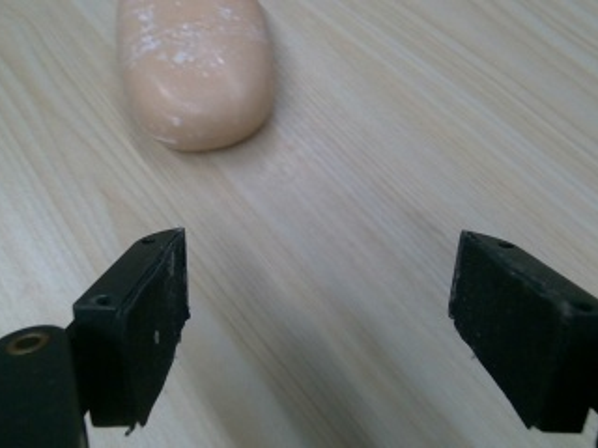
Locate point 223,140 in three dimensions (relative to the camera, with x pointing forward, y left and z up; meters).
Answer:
(0.149, 0.028, 0.031)

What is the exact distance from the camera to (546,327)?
0.069 m

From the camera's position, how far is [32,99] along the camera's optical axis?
0.533ft

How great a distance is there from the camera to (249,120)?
148mm

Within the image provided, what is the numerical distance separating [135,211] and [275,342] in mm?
70

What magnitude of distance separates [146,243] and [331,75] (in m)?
0.119

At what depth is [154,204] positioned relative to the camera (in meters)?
0.149

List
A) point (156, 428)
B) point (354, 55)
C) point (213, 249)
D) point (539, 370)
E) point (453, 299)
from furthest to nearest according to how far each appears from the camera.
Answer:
point (354, 55) > point (213, 249) > point (156, 428) > point (453, 299) > point (539, 370)

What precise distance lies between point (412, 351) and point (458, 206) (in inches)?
2.23

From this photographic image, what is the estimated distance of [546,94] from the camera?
171 mm

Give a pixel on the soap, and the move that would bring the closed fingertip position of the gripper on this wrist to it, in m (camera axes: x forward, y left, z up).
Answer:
(195, 70), offset (0.029, 0.040, 0.061)

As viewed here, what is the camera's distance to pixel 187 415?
0.126 metres

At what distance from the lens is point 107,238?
144 mm

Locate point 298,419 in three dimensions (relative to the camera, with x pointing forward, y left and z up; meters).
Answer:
(0.127, 0.000, -0.061)

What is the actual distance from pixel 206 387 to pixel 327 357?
0.133 ft

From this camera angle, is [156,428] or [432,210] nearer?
[156,428]

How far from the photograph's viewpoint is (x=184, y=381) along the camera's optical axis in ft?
0.426

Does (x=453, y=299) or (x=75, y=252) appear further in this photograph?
(x=75, y=252)
